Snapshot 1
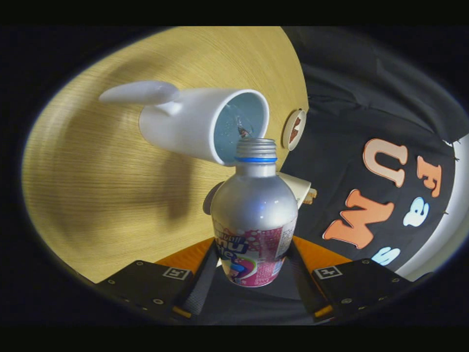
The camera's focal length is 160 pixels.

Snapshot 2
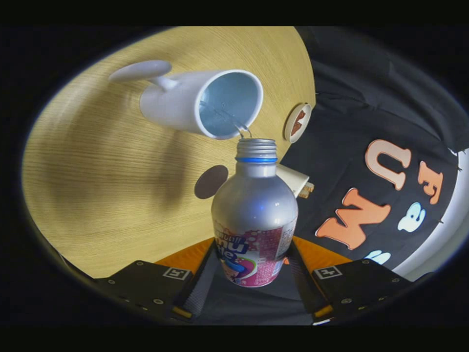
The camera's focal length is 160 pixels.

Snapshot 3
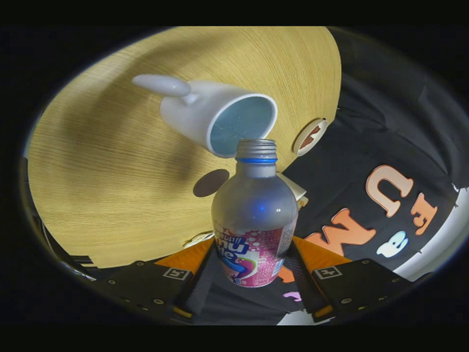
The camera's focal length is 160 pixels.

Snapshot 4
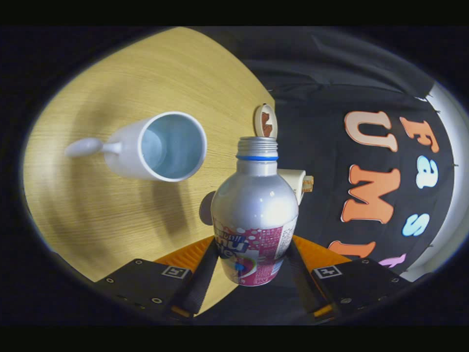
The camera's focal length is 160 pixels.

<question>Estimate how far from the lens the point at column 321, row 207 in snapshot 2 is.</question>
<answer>About 23.8 inches</answer>
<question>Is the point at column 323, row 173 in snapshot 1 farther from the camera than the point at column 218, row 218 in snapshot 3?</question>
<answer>Yes</answer>
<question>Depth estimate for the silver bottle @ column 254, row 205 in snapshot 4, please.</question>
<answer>About 3.7 inches</answer>
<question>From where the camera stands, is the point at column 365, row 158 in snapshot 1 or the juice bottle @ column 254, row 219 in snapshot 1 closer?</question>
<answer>The juice bottle @ column 254, row 219 in snapshot 1</answer>
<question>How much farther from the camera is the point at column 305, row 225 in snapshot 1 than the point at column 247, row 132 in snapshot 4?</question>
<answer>5.4 inches</answer>
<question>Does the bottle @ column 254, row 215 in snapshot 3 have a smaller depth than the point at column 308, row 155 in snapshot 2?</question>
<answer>Yes</answer>
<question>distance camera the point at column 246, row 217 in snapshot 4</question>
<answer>About 3.7 inches</answer>
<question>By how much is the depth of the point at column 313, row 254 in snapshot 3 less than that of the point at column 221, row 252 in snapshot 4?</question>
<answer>1.0 inches</answer>
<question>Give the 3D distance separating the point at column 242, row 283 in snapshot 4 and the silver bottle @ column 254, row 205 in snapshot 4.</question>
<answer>About 4.0 inches</answer>
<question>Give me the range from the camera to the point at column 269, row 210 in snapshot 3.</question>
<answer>About 3.7 inches</answer>
